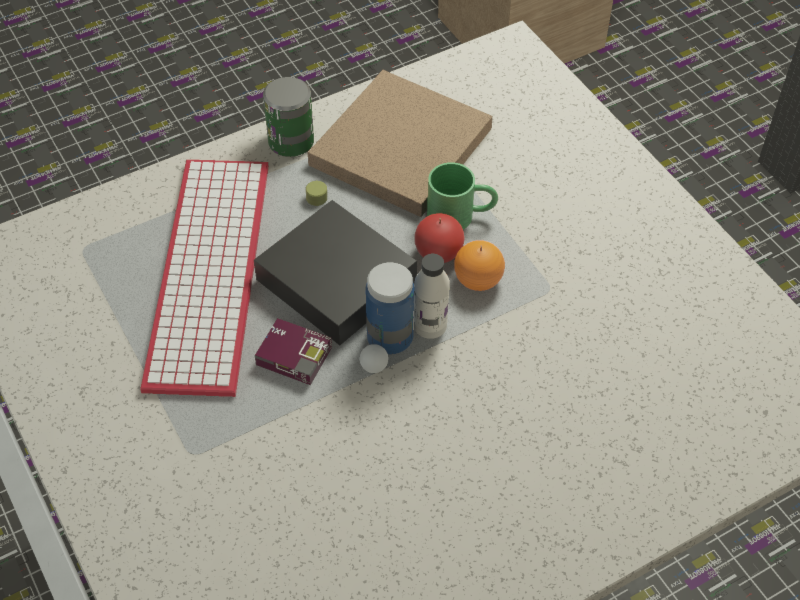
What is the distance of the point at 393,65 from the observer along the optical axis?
3.494m

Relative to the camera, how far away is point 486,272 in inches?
70.06

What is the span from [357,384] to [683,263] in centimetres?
52.9

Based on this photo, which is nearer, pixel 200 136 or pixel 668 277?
pixel 668 277

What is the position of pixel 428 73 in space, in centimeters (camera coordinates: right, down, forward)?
(4.8, -38.3, 211.2)

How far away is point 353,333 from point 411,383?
0.383ft

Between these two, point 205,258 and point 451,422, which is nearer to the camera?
point 451,422

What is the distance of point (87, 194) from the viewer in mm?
1941

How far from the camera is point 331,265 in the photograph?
5.886 feet

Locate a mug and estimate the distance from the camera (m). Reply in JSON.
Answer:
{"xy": [459, 186], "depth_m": 1.907}

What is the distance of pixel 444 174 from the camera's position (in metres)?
1.888

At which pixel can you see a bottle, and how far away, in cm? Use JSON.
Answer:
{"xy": [431, 298], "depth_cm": 170.1}

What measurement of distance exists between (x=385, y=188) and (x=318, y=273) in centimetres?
20.6

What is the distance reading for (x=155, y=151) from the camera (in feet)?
10.782

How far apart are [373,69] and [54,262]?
178.4 cm

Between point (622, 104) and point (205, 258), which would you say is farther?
point (622, 104)

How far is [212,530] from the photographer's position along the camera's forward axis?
62.67 inches

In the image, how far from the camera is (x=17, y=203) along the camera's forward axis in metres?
3.173

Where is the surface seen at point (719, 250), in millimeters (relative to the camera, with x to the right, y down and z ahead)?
(481, -75, 1879)
